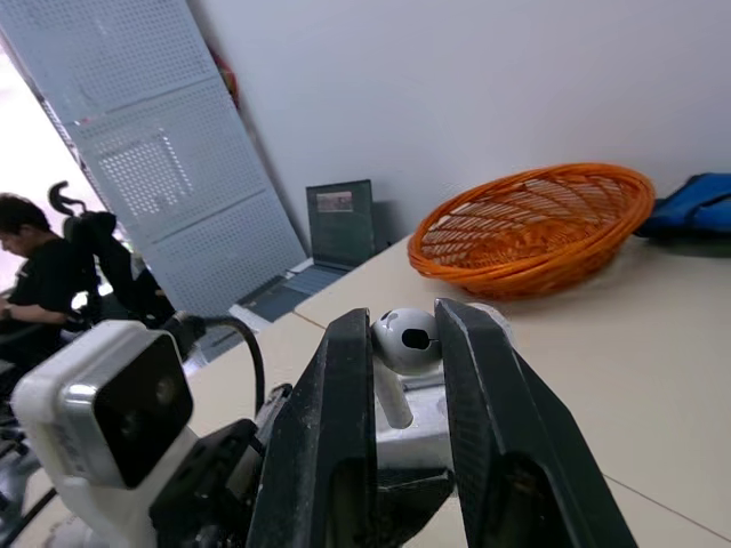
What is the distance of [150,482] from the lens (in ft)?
0.528

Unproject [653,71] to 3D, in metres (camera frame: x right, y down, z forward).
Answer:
(0.338, -0.241, 0.520)

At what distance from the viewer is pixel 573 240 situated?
21.89 inches

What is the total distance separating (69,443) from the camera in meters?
0.141

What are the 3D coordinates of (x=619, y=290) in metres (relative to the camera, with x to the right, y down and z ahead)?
(0.265, 0.017, 0.465)

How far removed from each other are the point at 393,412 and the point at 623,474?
25.8 centimetres

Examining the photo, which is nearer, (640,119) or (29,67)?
(640,119)

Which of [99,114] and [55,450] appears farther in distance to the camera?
[99,114]

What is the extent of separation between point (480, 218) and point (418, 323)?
1.987ft

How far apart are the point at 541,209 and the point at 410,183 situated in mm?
379

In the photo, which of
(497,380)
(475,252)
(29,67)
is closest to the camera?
(497,380)

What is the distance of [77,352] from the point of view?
0.152 meters

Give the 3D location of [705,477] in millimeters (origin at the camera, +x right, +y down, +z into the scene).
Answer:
(209, 126, 273)

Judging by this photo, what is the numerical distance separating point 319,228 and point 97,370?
1.165 metres

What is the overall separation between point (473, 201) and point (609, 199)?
0.626 ft

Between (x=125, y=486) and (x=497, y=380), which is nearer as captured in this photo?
(x=497, y=380)

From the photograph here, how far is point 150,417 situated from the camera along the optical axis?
0.523ft

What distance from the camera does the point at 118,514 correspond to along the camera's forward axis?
0.152 metres

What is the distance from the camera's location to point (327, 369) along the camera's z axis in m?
0.073

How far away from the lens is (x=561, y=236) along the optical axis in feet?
1.886

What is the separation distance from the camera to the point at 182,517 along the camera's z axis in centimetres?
15.7

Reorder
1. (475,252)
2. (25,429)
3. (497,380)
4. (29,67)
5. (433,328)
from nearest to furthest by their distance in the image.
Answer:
1. (497,380)
2. (433,328)
3. (25,429)
4. (475,252)
5. (29,67)
